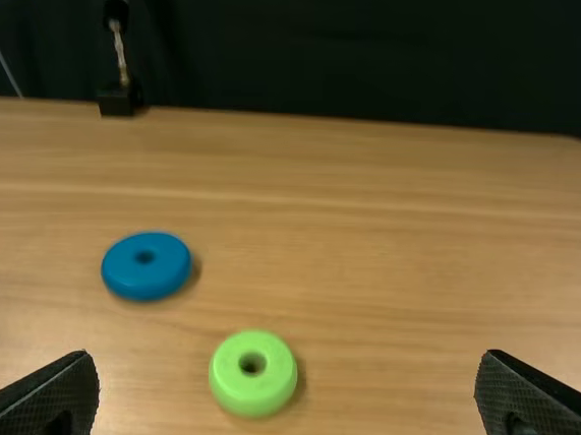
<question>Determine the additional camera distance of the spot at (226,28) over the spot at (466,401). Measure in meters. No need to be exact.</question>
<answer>Just about 0.40m.</answer>
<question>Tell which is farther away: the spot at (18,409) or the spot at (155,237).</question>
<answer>The spot at (155,237) is further away.</answer>
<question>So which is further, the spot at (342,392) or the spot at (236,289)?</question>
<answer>The spot at (236,289) is more distant.</answer>
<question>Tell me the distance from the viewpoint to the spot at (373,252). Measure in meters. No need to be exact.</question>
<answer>About 0.36m from the camera.</answer>
